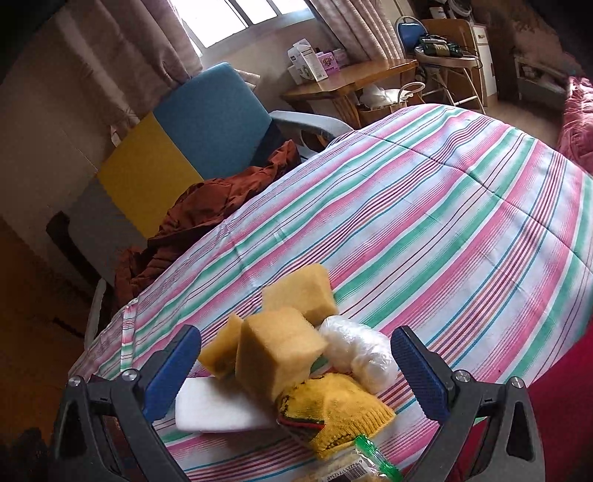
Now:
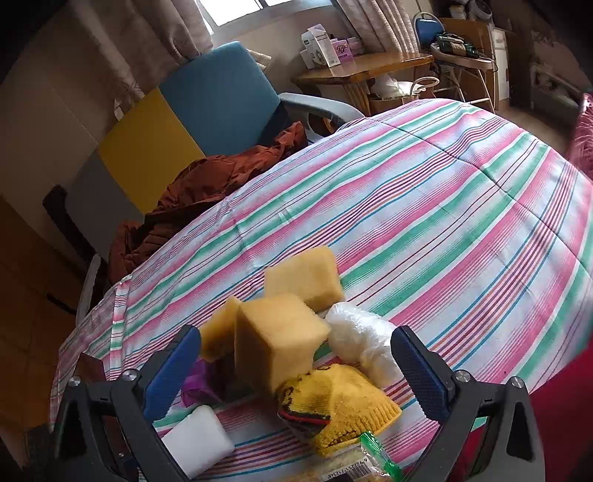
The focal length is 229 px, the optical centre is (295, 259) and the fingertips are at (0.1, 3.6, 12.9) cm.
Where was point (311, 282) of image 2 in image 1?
[305, 299]
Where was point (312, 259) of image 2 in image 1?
[305, 278]
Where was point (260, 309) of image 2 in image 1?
[264, 323]
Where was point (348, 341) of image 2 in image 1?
[340, 351]
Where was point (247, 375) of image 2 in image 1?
[250, 387]
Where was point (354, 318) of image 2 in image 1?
[342, 329]
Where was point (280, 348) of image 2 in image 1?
[283, 359]
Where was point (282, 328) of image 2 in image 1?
[285, 340]
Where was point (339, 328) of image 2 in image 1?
[331, 339]
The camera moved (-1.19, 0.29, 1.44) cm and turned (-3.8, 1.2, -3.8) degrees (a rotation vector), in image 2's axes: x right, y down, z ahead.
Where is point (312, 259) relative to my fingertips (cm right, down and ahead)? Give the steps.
In image 1: (305, 278)
Lens distortion: small
Without the rotation = (305, 278) rotated by (3.8, -1.2, 3.8) degrees = (299, 263)
Parallax in x = 299 − 312 = -13 px
Pixels from centre = 299 − 295 = 4 px
Depth = (focal length × move right − pixels from centre × move ahead) / parallax = (229 × (-1.19) − 4 × 1.44) / (-13) = (-272.51 − 5.76) / (-13) = -278.27 / (-13) = 21.4 cm
Right of the camera = (x − centre x) × depth / focal length = (312 − 295) × 21.4 / 229 = 1.6 cm
Down from the camera = (y − centre y) × depth / focal length = (259 − 259) × 21.4 / 229 = 0.0 cm
Offset = (right, down, depth) − fingertips = (1.6, 0.0, 21.4) − (0.1, 3.6, 12.9) = (1.5, -3.6, 8.5) cm
Between the fingers? no
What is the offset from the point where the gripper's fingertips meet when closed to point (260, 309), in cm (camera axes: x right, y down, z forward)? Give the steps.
In image 1: (264, 323)
Lens distortion: too large to triangulate
Depth by eye ≈ 14.1 cm
Right of the camera = (x − centre x) × depth / focal length = (260 − 295) × 14.1 / 229 = -2.2 cm
Down from the camera = (y − centre y) × depth / focal length = (309 − 259) × 14.1 / 229 = 3.1 cm
Offset = (right, down, depth) − fingertips = (-2.2, 3.1, 14.1) − (0.1, 3.6, 12.9) = (-2.3, -0.5, 1.2) cm
Between the fingers? maybe
